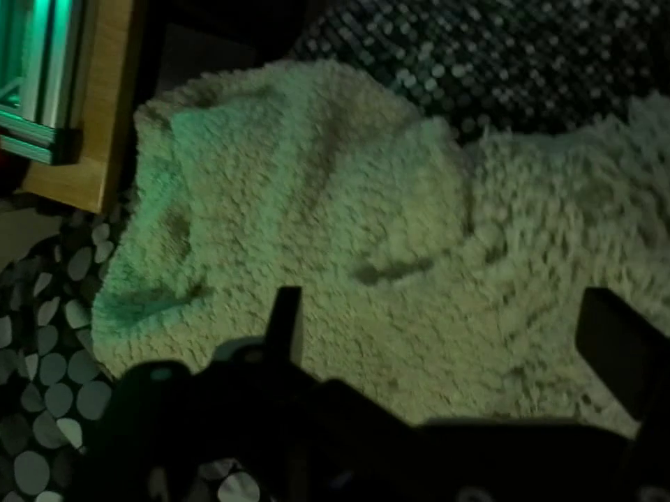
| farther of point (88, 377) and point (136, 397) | point (88, 377) |
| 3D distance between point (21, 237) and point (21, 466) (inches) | 39.7 |
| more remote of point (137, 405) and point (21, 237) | point (21, 237) |
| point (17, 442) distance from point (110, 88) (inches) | 17.7 |
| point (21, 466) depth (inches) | 25.0 |
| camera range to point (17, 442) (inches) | 25.3 |
